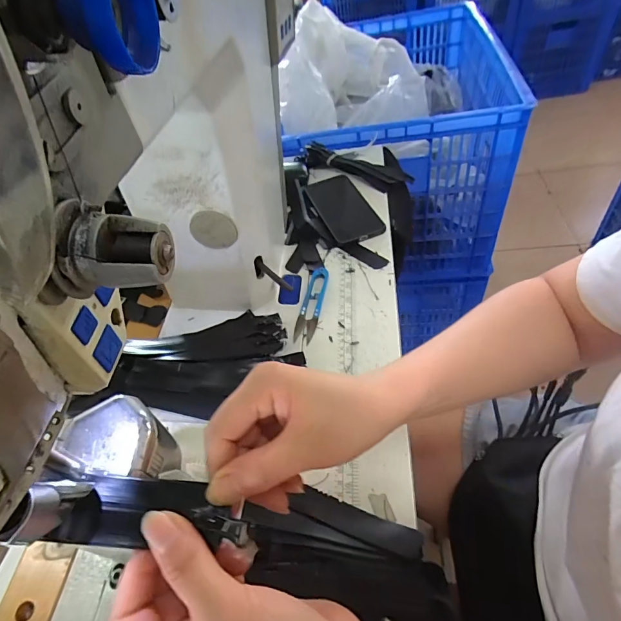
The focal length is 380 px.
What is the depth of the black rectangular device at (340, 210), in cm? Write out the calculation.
Opposite edges: (323, 180), (365, 240)
Physical size: about 11.4 cm
Size in the image = sqrt((365 - 323)^2 + (240 - 180)^2) = 73 px
Distance from the camera = focal length * physical size / size in the image = 380 * 11.4 / 73 = 59.3 cm
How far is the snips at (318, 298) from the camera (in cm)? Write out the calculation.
Opposite edges: (326, 270), (306, 344)
Physical size: about 9.7 cm
Size in the image = sqrt((326 - 306)^2 + (344 - 270)^2) = 77 px
Distance from the camera = focal length * physical size / size in the image = 380 * 9.7 / 77 = 47.9 cm
